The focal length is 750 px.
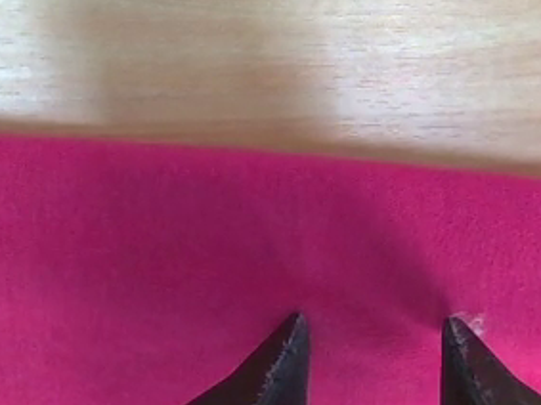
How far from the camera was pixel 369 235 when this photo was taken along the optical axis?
0.142 m

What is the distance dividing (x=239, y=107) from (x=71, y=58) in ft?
0.091

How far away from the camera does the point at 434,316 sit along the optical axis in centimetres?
15.2

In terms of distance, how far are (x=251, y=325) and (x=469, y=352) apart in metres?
0.048

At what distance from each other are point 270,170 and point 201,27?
0.090ft

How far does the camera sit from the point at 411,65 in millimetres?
132

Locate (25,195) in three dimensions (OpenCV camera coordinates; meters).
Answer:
(-0.040, -0.001, 0.132)

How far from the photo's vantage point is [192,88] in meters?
0.129

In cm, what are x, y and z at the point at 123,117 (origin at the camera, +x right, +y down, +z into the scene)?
(-2.4, -1.4, 13.0)

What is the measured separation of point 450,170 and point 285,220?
3.3cm

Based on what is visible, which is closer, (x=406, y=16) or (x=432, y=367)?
(x=406, y=16)

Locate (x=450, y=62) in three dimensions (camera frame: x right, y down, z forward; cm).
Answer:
(3.2, -2.5, 13.3)

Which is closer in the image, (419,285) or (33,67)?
(33,67)

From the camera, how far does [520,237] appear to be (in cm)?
14.7

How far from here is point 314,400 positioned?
0.520ft

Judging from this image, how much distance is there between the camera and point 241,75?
12.9 centimetres

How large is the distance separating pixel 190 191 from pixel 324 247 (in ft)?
0.089

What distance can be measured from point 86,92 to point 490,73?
0.071m

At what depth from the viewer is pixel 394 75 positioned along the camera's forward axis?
13.3 cm

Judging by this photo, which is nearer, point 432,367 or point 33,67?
point 33,67

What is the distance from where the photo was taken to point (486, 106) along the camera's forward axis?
0.137 meters
